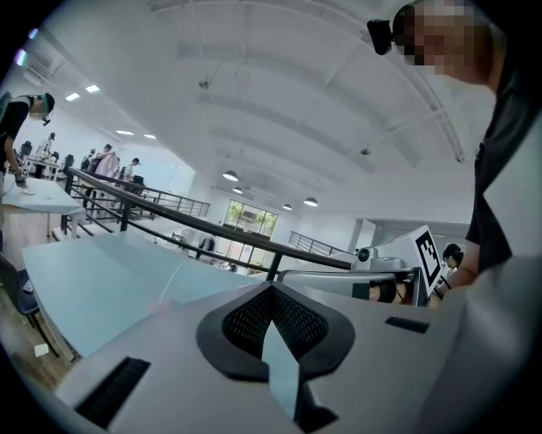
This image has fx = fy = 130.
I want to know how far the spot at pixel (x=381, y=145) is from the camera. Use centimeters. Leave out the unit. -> 239.0
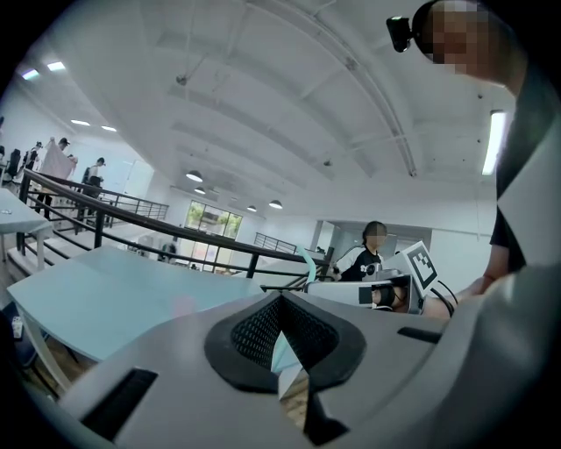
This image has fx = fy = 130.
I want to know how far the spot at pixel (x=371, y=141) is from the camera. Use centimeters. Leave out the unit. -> 243.4
